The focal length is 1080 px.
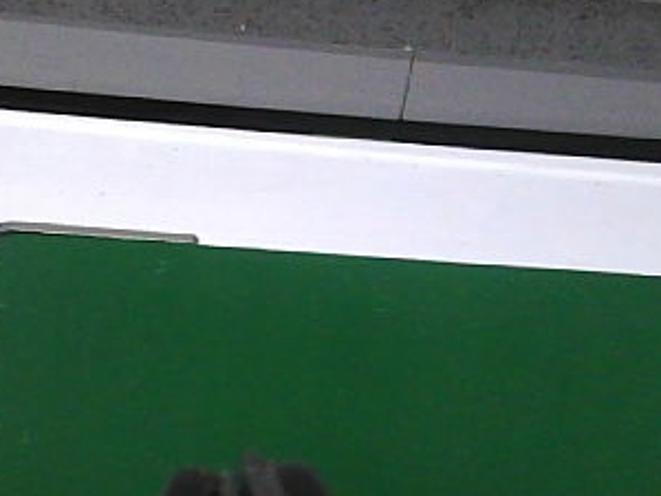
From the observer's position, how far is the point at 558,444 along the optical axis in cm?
35.0

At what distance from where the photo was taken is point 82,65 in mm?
565

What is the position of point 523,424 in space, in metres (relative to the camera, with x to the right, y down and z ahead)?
(0.062, 0.057, 0.355)

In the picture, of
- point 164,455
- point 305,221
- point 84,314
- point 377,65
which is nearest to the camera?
point 164,455

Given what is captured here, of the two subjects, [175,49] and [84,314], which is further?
[175,49]

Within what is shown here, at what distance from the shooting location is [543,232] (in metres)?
0.547

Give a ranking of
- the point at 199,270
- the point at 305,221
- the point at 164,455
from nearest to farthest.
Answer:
the point at 164,455, the point at 199,270, the point at 305,221

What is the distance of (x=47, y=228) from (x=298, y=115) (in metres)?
0.221

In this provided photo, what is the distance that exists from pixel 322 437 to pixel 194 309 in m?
0.069

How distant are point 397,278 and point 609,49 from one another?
222 mm

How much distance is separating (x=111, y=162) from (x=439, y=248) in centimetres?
17.1

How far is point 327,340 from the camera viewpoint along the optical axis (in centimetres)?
37.4

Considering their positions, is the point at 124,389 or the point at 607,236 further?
the point at 607,236

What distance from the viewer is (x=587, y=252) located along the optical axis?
21.23 inches

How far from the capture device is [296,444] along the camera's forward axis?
1.104ft

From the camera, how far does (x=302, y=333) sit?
37.4 cm

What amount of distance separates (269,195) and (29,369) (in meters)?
0.220

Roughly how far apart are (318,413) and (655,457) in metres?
0.107

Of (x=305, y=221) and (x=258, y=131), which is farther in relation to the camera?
(x=258, y=131)

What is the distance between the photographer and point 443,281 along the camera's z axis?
0.404m

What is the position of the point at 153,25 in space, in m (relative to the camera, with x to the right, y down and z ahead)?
(-0.090, -0.113, 0.547)

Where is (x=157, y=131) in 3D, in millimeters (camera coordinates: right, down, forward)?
(-92, -62, 573)

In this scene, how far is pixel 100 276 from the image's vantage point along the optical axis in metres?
0.382
